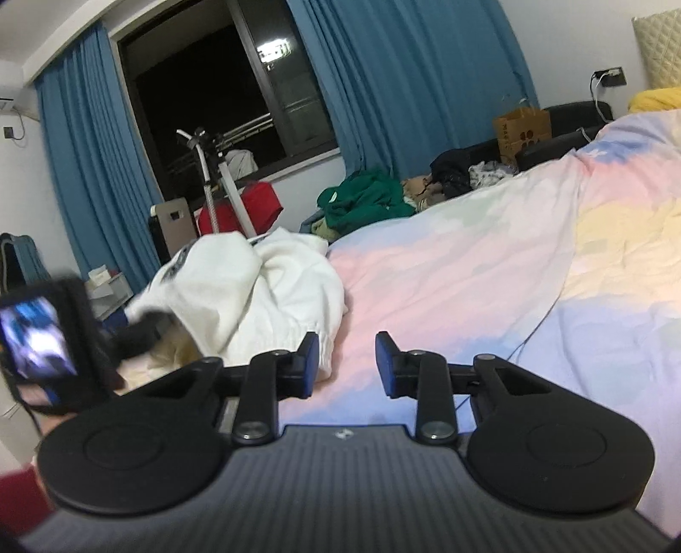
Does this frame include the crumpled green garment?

yes

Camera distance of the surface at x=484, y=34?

It's 1.55 m away.

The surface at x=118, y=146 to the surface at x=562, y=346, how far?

Approximately 2.19 m.

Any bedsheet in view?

yes

